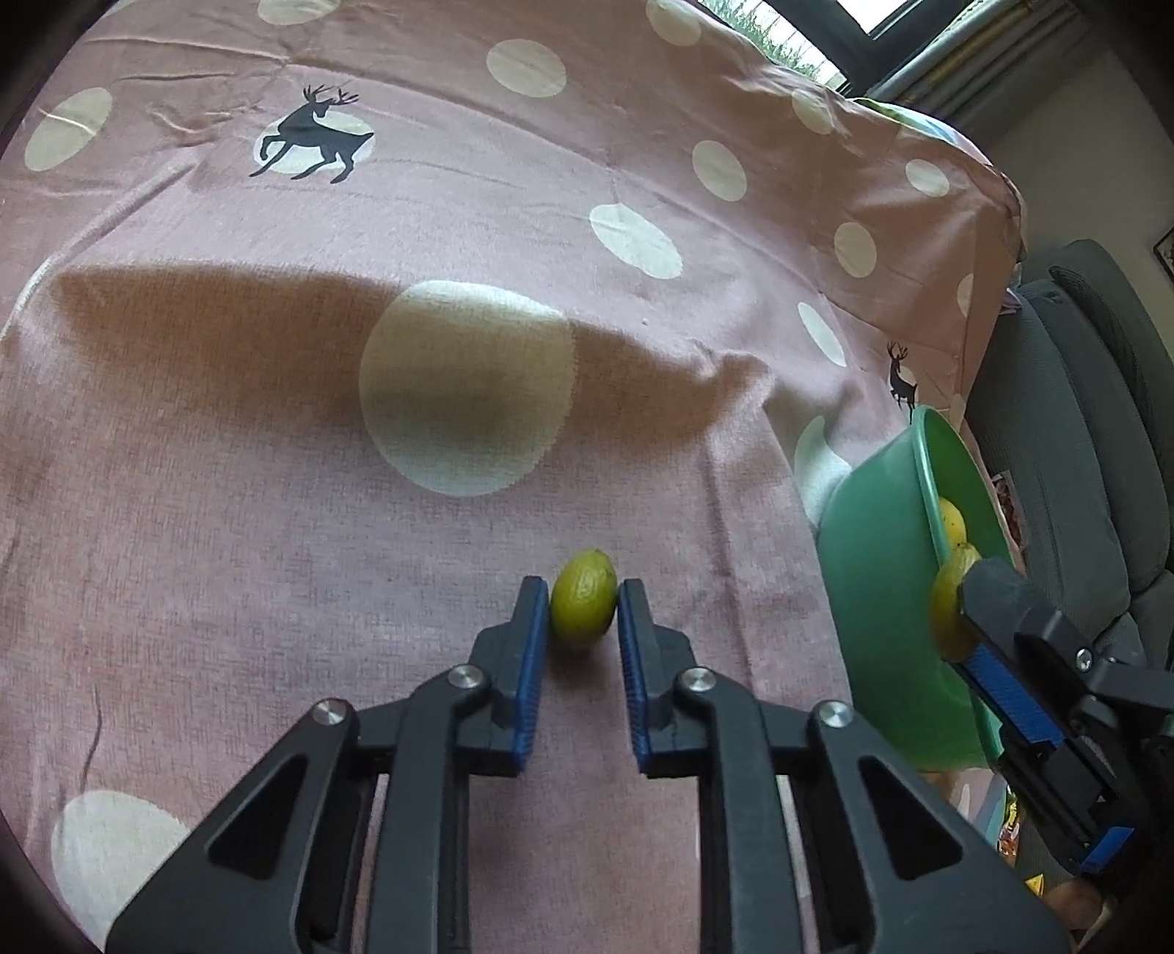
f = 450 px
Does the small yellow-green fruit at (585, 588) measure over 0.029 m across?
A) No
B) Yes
A
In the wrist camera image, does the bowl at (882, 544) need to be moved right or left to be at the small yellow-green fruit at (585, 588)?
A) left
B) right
A
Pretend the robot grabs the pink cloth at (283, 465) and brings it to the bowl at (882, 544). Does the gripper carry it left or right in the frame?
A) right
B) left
A
